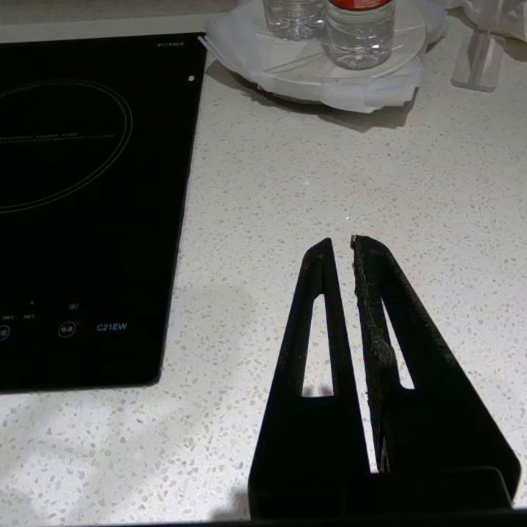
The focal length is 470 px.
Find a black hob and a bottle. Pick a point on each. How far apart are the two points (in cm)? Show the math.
Black hob: at (13, 187), depth ≈ 41.3 cm
Bottle: at (371, 26), depth ≈ 42.2 cm
Gap across the image ≈ 34.7 cm
Depth gap = 42.2 - 41.3 = 0.9 cm
Total distance = √(gap across the image² + depth gap²) = √(34.7² + 0.9²) = 34.7 cm
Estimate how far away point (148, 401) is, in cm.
30.4
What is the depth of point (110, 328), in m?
0.330
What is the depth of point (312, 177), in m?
0.416
